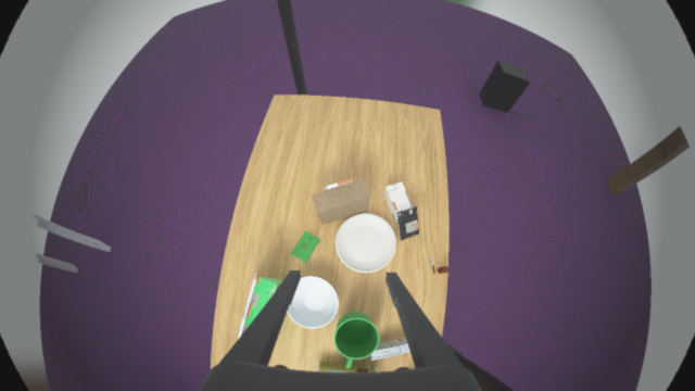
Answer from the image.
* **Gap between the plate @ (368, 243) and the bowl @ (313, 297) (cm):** 6.4
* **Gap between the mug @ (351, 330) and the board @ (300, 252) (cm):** 15.6
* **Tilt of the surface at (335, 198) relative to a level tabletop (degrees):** 0
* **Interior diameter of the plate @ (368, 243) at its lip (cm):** 13.9
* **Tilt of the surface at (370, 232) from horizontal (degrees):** 0
